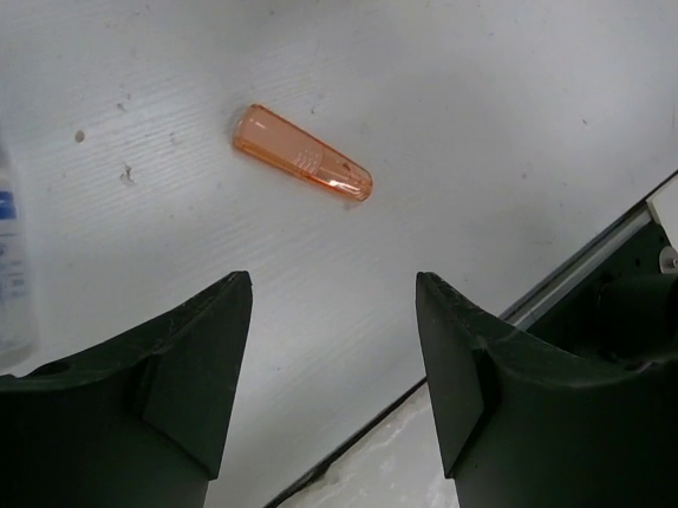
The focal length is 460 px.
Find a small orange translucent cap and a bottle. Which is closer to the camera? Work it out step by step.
Small orange translucent cap: at (269, 138), depth ≈ 25.1 cm
Bottle: at (2, 333), depth ≈ 18.1 cm
Compare the depths: 18.1 < 25.1
Closer to the camera: bottle
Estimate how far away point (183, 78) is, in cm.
24.7
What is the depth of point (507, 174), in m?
0.337
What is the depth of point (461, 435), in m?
0.089
